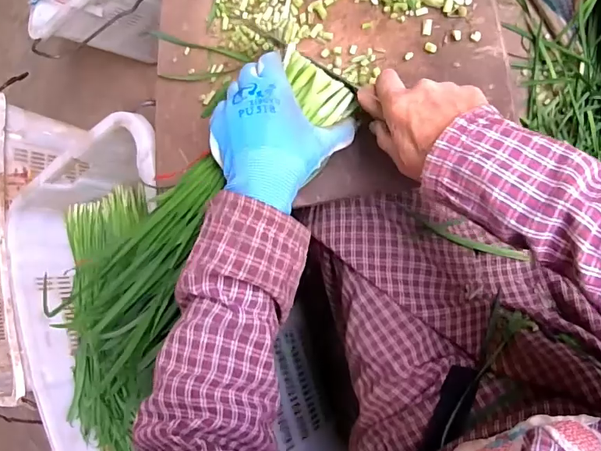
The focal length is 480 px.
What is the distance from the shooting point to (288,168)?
35.6cm

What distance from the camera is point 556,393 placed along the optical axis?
1.229ft

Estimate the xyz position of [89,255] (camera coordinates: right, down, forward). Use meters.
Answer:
(-0.412, 0.059, 0.864)

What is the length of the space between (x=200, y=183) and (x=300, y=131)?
113mm

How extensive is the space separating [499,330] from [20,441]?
1975mm

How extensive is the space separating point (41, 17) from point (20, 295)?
566 mm

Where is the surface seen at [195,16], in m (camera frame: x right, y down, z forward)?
(-0.142, -0.262, 0.560)

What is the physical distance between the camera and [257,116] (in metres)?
0.36

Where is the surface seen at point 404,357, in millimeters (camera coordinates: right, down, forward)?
(98, 129, 447)

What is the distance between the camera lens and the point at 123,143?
740mm

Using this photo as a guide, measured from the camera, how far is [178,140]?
563mm

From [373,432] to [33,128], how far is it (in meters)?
0.98

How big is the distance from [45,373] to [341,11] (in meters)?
0.80

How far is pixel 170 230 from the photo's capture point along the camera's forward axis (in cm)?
44.4

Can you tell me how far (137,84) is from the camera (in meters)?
1.13

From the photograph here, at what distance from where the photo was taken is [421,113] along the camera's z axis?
312 millimetres

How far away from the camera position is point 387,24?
415 millimetres
